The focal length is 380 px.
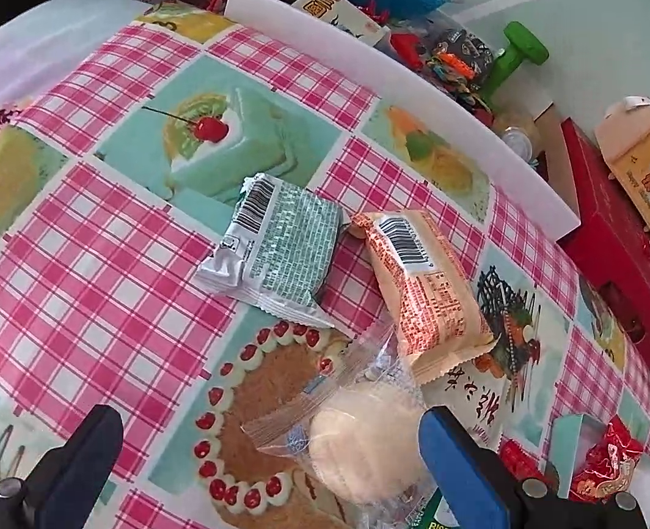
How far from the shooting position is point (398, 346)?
177 millimetres

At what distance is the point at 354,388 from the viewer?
6.09 inches

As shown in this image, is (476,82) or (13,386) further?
(476,82)

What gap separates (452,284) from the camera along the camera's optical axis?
0.605ft

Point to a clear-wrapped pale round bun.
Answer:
[361,450]

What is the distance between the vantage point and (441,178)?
0.881 ft

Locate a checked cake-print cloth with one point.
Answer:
[87,282]

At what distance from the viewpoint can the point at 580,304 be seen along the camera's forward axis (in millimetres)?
294

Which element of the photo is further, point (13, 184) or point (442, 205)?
point (442, 205)

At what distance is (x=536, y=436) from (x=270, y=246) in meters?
0.241

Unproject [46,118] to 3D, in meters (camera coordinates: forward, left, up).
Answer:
(0.173, 0.166, 0.098)

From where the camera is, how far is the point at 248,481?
5.71 inches

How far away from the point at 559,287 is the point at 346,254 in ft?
0.685

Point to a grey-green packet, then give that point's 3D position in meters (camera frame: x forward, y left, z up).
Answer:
(279, 245), at (0.171, 0.021, 0.009)

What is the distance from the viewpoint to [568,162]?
39.6 centimetres

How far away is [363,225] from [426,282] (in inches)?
1.85

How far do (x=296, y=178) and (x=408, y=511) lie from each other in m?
0.189

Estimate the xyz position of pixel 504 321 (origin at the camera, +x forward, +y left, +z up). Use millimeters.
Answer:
(251, -133, -38)

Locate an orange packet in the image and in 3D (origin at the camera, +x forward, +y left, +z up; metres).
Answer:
[435, 282], at (0.182, -0.055, -0.008)

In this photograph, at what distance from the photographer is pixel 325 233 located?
186mm
